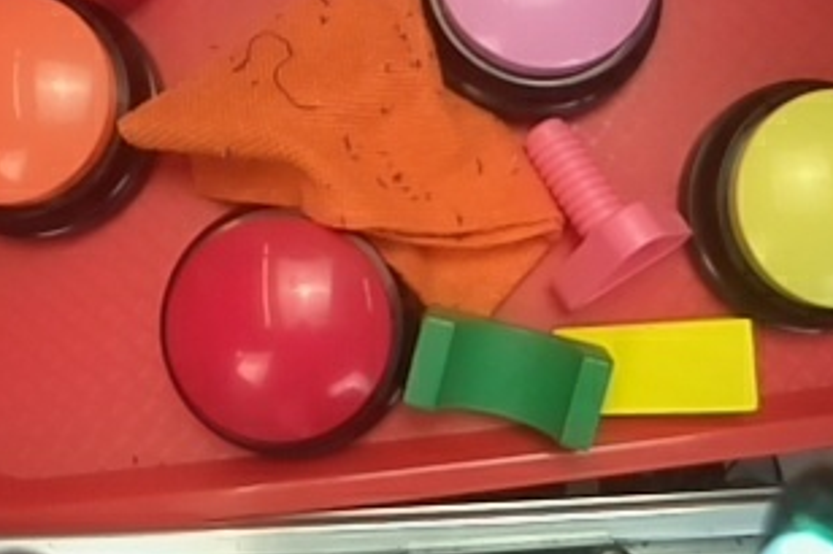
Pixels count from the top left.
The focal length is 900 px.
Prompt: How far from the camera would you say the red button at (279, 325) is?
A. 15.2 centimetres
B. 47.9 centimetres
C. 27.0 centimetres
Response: C

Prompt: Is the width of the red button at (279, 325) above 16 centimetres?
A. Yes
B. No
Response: B

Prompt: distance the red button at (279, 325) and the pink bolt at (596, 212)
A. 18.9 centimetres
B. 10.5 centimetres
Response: B

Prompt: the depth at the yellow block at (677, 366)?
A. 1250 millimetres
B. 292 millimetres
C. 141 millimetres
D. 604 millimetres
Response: B

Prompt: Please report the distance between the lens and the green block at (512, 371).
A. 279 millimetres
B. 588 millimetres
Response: A

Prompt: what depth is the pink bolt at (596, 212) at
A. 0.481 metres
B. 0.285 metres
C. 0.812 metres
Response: B

